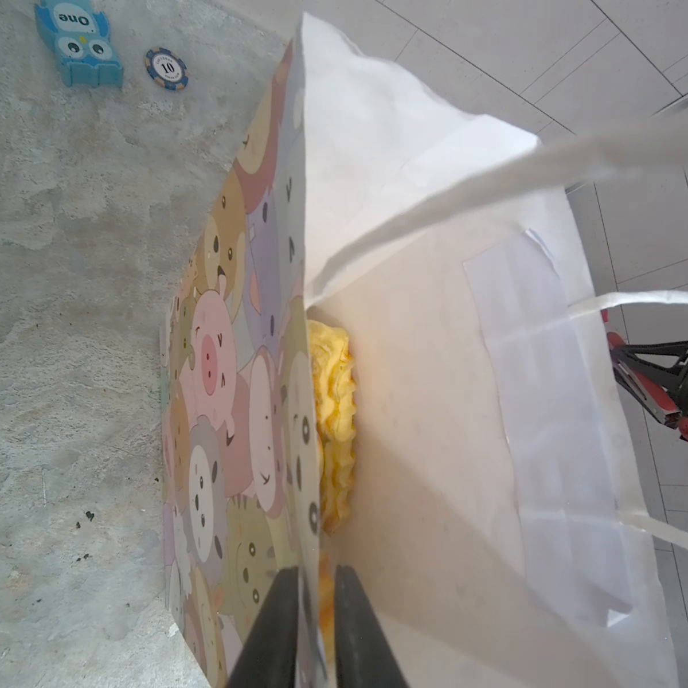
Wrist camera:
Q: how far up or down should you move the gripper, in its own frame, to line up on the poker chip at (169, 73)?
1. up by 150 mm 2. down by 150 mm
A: 1.
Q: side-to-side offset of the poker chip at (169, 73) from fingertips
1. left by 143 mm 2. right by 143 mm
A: 1.
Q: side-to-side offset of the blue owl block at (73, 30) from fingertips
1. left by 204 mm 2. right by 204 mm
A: 1.
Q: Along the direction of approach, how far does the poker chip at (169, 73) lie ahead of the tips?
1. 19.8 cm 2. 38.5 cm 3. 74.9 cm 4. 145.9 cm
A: 2.
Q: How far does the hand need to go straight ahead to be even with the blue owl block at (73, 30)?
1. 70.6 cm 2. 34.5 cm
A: 2.
